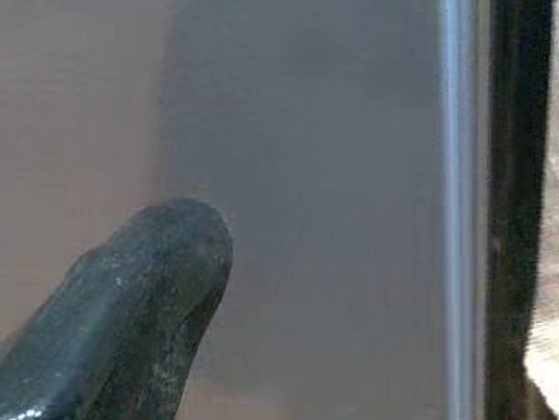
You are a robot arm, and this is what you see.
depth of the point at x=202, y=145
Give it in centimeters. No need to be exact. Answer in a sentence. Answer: The camera is separated from the point at x=202, y=145 by 18 cm.
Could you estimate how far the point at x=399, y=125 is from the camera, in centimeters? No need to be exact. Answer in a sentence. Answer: Measured from the camera, the point at x=399, y=125 is 17 cm away.
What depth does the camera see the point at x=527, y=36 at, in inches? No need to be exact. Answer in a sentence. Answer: From the lens, the point at x=527, y=36 is about 6 in away.
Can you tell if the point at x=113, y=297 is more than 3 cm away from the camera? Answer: yes
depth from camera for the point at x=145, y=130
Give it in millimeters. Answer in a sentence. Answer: The estimated depth of the point at x=145, y=130 from the camera is 179 mm.
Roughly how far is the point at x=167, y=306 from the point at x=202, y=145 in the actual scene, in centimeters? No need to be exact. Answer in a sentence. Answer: A straight line from the point at x=167, y=306 to the point at x=202, y=145 would be 10 cm long.
